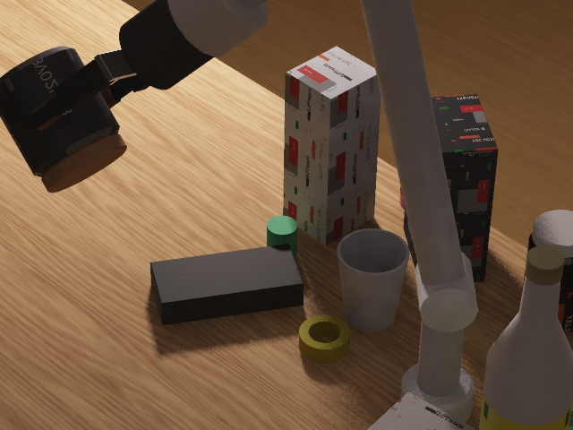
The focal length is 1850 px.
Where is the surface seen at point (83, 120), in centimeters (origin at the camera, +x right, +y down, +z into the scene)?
(-16.7, -7.8, 151.8)

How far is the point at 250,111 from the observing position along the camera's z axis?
215.7cm

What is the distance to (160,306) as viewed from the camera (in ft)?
6.08

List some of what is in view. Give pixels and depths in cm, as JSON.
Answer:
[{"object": "box", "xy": [226, 284], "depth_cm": 186.8}]

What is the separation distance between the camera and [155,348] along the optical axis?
1.84 m

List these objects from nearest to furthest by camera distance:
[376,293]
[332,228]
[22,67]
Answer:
[22,67], [376,293], [332,228]

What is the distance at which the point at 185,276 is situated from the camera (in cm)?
187.7

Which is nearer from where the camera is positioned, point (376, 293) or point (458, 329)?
point (458, 329)

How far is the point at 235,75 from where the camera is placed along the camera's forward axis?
7.266 ft

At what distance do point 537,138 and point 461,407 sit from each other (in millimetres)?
1639

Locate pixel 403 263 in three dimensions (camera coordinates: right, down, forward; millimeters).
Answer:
(115, 48, 1811)

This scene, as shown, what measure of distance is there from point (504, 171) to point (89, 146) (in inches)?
71.08

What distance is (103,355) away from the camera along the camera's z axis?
1.83m

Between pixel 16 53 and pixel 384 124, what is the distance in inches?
47.59

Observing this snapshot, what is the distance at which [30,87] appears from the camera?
4.972 ft

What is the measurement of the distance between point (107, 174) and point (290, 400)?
411mm

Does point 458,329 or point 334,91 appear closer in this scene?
point 458,329

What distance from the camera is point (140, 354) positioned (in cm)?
182.9
